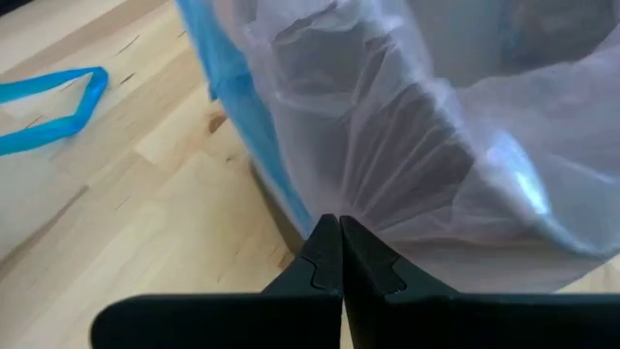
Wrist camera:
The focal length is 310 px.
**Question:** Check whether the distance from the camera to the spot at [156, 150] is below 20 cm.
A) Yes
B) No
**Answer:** B

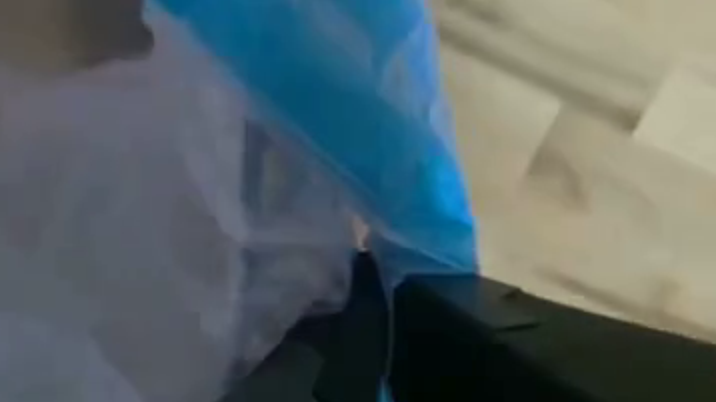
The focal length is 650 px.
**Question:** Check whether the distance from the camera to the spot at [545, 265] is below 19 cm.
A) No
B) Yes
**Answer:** A

